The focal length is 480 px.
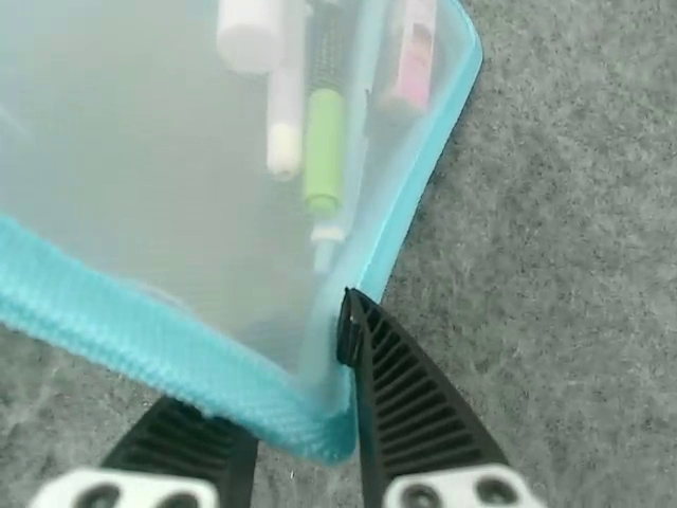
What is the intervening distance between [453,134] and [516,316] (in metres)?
0.081

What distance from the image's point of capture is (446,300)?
0.646 ft

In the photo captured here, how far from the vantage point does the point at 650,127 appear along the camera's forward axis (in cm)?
21.7

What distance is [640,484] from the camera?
0.206 meters

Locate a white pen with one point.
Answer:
(284, 106)

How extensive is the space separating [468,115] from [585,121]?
5.5 cm

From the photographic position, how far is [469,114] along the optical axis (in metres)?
0.204

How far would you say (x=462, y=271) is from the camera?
19.9cm

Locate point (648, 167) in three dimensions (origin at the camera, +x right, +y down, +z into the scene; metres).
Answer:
(0.135, -0.039, 0.215)

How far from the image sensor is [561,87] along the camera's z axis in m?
0.212

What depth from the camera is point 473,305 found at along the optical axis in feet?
0.652

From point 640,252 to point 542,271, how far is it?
0.157 feet

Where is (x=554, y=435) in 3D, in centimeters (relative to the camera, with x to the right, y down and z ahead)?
(8.7, 7.6, 20.1)

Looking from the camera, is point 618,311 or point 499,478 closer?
point 499,478

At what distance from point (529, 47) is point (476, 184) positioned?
66 millimetres

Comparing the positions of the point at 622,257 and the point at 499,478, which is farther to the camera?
the point at 622,257

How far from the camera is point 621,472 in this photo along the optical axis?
20.5cm

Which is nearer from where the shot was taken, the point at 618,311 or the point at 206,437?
the point at 206,437

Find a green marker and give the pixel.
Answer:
[325, 148]
